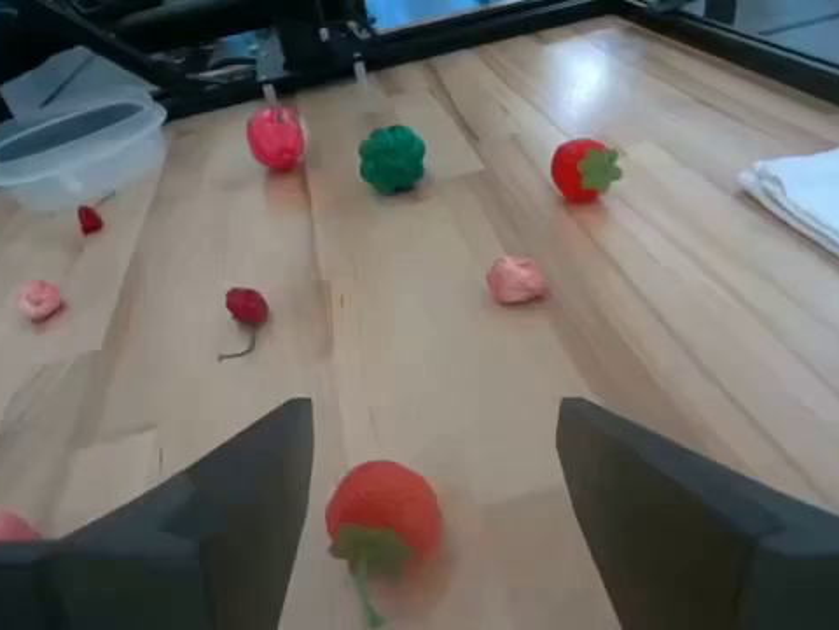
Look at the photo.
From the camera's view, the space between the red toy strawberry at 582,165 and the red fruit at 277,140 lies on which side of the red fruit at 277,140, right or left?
Right.

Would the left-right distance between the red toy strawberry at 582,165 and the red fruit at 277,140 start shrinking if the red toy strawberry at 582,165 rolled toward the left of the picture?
Yes.

